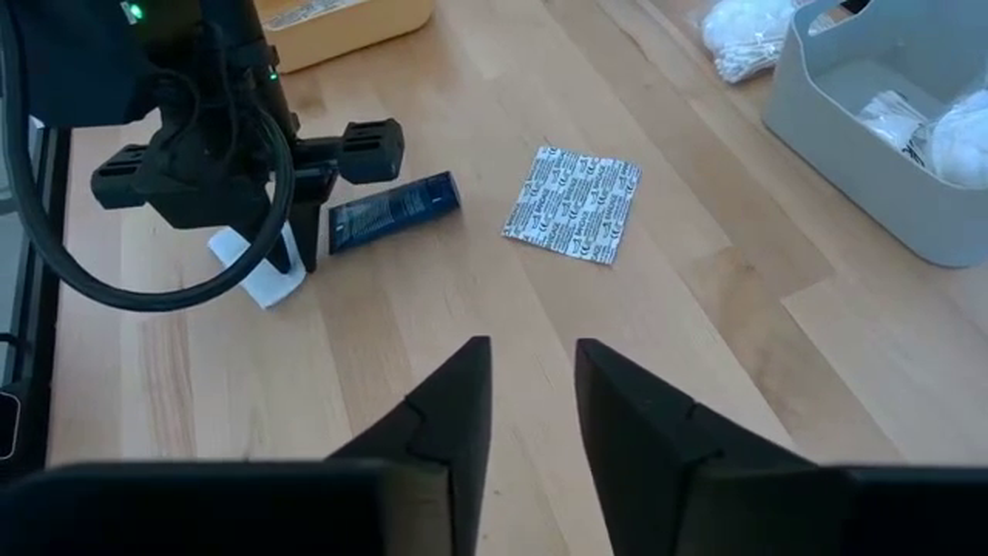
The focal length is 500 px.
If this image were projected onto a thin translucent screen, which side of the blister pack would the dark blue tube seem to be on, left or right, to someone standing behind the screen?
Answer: right
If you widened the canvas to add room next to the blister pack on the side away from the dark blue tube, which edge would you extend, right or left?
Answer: right
